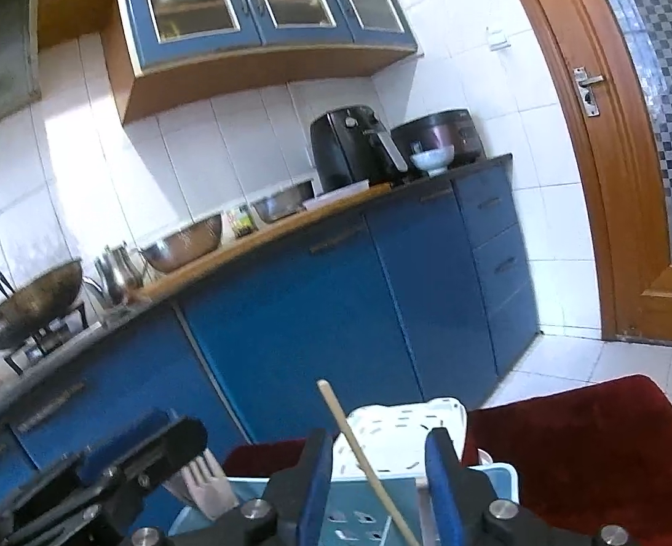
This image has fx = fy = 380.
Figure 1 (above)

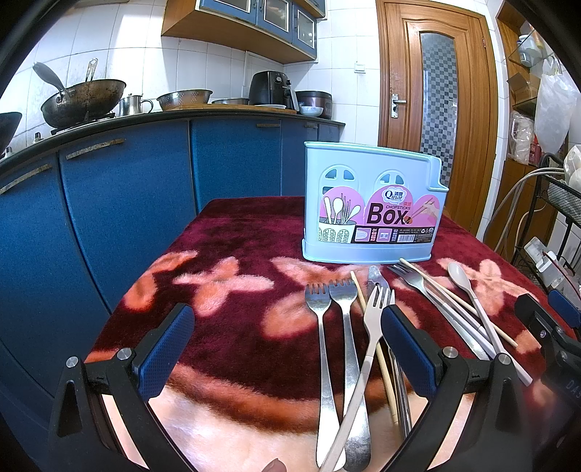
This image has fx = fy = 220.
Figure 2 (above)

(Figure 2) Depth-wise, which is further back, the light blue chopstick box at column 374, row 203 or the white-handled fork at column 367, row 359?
light blue chopstick box
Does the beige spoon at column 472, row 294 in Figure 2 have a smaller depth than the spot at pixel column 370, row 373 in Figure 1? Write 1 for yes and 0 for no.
1
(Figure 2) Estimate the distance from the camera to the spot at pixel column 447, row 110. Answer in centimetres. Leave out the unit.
101.8
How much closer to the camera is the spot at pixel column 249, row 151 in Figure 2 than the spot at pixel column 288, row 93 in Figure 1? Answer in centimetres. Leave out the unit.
58.1
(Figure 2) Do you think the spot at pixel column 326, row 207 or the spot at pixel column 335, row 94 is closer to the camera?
spot at pixel column 326, row 207
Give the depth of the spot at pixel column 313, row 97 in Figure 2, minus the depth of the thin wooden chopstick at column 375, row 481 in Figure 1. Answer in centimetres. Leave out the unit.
107.2
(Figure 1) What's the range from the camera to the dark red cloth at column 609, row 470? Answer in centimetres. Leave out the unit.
22.6
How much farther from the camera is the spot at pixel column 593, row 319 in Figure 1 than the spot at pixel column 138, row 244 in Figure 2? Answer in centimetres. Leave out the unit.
76.2
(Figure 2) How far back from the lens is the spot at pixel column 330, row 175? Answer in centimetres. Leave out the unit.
23.0
